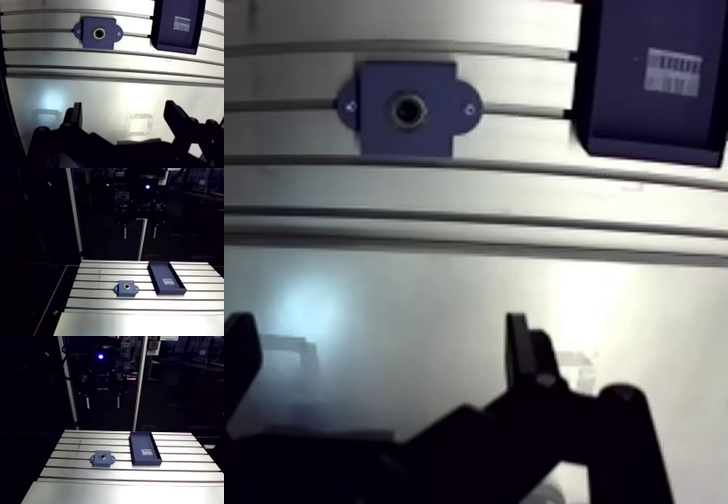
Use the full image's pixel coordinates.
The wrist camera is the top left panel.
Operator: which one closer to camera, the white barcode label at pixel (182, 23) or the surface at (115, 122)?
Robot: The white barcode label at pixel (182, 23).
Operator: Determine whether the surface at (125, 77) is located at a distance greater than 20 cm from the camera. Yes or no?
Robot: Yes.
